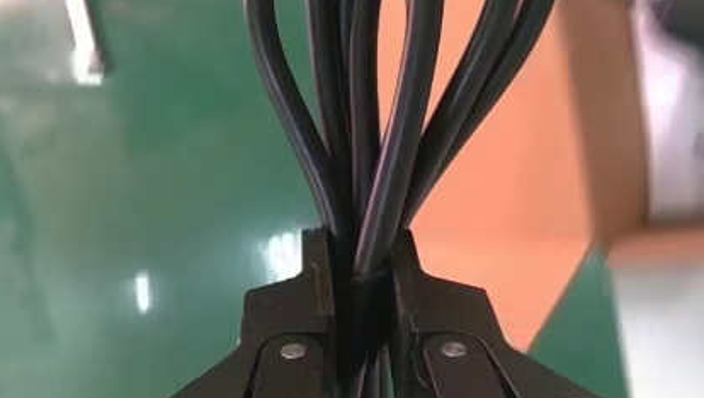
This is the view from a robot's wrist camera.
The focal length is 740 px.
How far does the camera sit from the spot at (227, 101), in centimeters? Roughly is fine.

156 centimeters.

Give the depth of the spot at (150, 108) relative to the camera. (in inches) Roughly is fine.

68 inches.

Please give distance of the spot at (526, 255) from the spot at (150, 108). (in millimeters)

1547 millimeters.

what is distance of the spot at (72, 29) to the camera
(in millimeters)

1904 millimeters.

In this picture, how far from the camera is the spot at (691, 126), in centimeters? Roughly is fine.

28 centimeters.

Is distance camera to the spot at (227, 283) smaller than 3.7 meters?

Yes.

